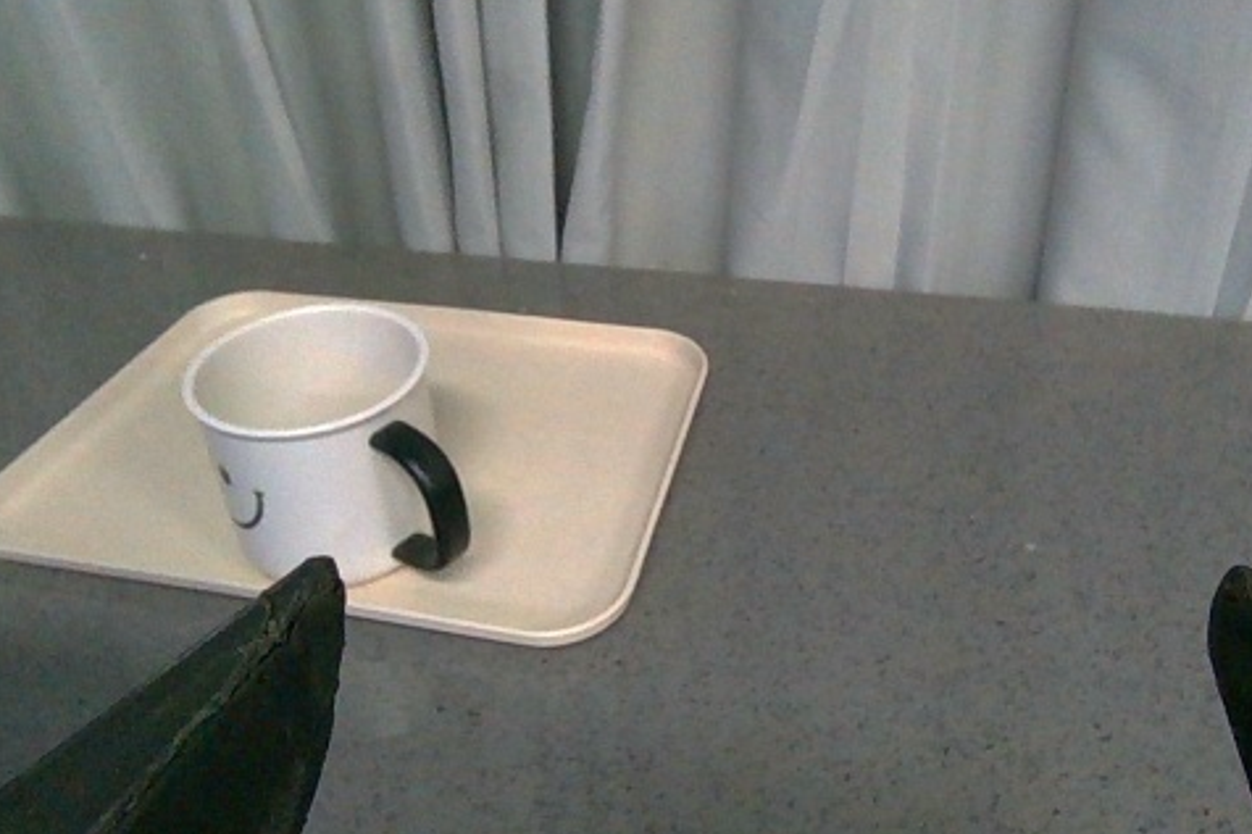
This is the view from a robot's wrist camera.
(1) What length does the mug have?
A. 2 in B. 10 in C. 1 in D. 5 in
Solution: D. 5 in
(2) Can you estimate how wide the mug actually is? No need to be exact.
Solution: 3 in
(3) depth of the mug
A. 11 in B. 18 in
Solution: B. 18 in
